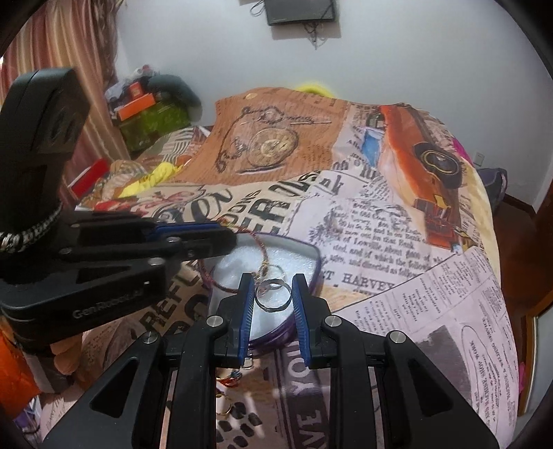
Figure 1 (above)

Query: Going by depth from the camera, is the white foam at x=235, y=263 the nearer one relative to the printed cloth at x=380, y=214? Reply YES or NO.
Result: YES
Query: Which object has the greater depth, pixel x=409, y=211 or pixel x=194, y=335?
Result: Pixel x=409, y=211
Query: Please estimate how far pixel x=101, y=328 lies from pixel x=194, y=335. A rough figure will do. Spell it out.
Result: One hundred seventy-five millimetres
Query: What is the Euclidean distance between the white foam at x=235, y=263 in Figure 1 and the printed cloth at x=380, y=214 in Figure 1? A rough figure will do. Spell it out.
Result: One hundred sixty-three millimetres
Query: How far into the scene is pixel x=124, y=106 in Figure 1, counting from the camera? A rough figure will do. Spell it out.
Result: One thousand forty-five millimetres
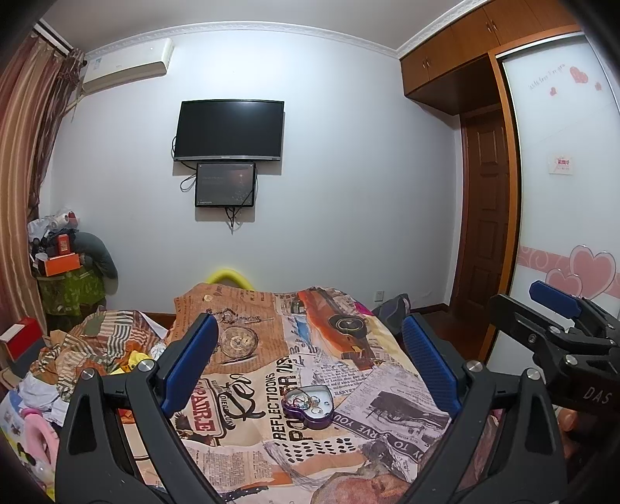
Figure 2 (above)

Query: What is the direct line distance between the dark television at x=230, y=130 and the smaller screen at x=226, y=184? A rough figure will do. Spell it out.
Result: Three hundred seventy-one millimetres
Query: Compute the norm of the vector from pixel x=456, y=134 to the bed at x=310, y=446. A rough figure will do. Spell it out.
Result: Two thousand six hundred thirty-two millimetres
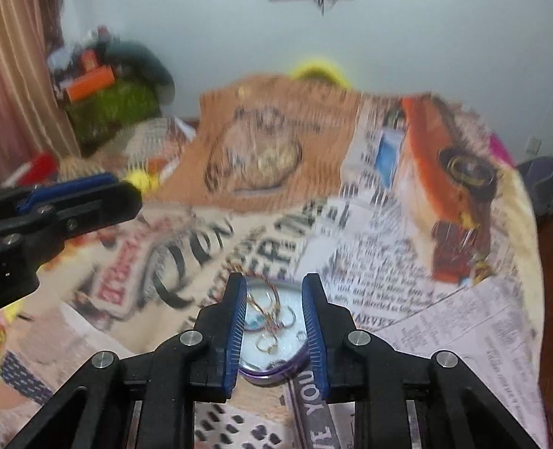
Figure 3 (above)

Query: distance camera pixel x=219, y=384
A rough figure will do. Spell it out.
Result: Sixty-seven millimetres
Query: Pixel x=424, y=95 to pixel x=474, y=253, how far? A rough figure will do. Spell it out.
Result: Four hundred sixty-eight millimetres
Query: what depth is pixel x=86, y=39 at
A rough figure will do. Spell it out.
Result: One thousand one hundred seventy millimetres
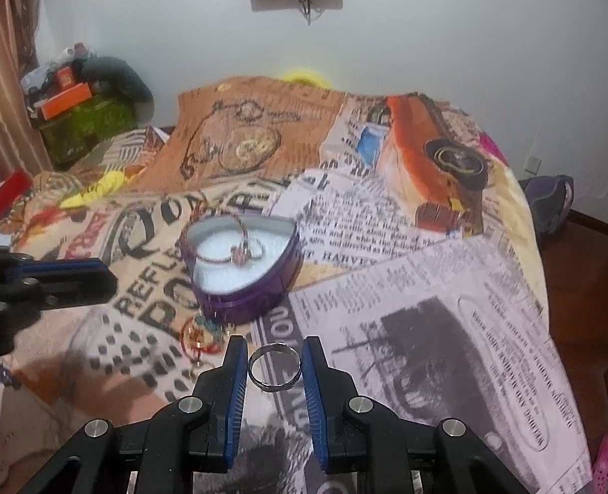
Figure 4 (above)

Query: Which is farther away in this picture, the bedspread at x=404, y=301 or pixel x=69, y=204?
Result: Pixel x=69, y=204
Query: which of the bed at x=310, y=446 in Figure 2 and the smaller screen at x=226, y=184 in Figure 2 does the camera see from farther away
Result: The smaller screen
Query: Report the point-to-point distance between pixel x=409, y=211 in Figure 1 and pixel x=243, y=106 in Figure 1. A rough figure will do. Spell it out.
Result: Five hundred eleven millimetres
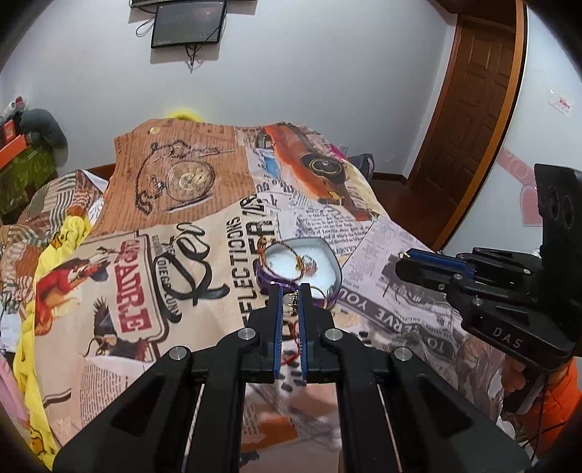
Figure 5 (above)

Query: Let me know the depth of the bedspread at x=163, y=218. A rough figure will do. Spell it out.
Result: Four hundred thirty-five millimetres
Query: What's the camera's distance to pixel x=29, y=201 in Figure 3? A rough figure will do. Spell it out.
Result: One hundred six millimetres
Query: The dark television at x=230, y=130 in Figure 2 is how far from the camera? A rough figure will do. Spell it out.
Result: One thousand three hundred fifty-nine millimetres
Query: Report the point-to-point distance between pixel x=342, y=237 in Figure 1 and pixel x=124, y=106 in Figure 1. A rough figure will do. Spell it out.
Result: One thousand six hundred twelve millimetres
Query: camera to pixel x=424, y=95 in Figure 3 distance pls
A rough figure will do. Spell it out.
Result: Six hundred fifty-five millimetres
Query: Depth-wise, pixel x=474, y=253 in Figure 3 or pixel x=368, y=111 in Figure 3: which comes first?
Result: Pixel x=474, y=253 in Figure 3
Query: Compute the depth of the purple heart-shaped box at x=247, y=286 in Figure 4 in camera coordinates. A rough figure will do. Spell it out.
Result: Two hundred five millimetres
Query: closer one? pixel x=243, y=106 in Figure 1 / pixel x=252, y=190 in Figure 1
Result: Pixel x=252, y=190 in Figure 1
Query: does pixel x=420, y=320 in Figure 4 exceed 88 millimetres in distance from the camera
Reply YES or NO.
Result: YES
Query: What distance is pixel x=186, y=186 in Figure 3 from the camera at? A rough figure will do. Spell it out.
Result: Six hundred eleven millimetres
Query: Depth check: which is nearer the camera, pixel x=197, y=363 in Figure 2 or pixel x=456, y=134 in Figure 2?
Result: Pixel x=197, y=363 in Figure 2
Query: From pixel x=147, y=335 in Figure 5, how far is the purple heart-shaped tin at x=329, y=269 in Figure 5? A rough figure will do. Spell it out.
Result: Two hundred thirty-one millimetres
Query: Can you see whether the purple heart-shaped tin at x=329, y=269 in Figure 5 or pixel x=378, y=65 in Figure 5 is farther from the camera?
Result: Pixel x=378, y=65 in Figure 5
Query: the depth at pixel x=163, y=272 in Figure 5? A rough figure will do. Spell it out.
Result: Two hundred fifty-one millimetres
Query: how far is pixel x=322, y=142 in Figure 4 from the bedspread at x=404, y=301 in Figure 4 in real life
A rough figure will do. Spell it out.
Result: Three hundred eighty-five millimetres
